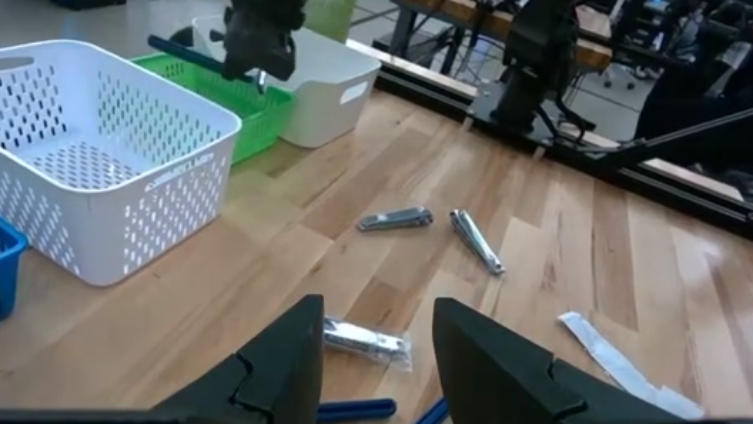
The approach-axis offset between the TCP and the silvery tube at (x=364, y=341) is 17.5cm.
